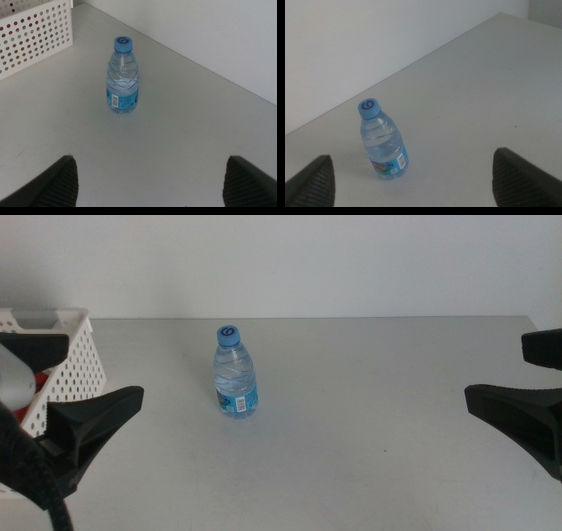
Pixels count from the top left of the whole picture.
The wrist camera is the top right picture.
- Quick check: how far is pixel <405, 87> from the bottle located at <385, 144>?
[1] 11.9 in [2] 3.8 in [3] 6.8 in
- [1] 11.9 in
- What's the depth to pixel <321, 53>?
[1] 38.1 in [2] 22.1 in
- [2] 22.1 in
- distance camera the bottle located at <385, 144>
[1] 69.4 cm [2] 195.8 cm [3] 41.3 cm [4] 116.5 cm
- [3] 41.3 cm
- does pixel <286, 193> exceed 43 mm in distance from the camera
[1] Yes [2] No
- [1] Yes
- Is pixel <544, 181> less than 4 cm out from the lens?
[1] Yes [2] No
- [2] No
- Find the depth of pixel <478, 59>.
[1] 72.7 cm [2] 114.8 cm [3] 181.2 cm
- [1] 72.7 cm
